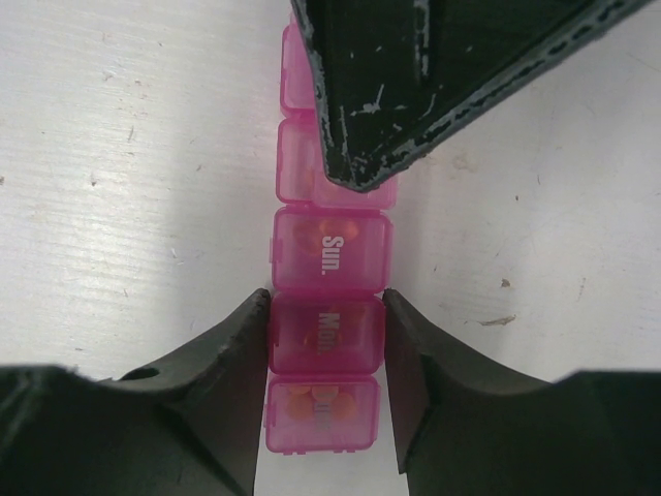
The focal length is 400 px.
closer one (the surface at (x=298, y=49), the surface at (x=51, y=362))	the surface at (x=298, y=49)
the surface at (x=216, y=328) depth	10 cm
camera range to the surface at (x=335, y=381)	14 cm
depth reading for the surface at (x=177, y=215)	14 cm
